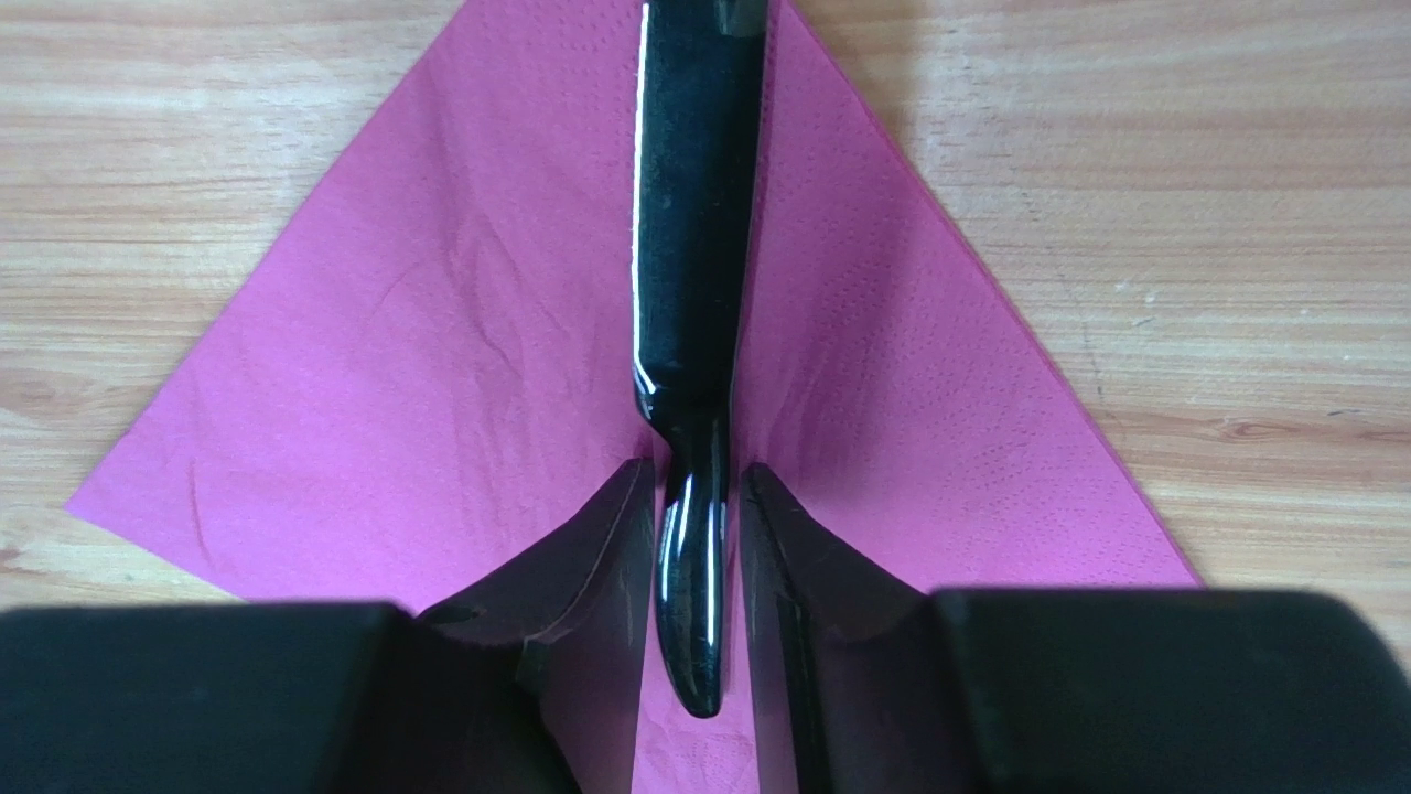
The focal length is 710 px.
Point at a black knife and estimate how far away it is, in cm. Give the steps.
Pixel: (696, 248)
Endpoints: (634, 352), (735, 359)
Size in pixels = sqrt((735 - 634)^2 + (359 - 352)^2) = 101 px
Physical size: about 1.8 cm
Depth = focal length * physical size / size in pixels = 710 * 1.8 / 101 = 12.7 cm
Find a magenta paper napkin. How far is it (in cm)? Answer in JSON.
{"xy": [415, 381], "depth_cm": 14.4}
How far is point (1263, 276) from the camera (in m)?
0.115
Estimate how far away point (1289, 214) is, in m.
0.109
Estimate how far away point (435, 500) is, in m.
0.164
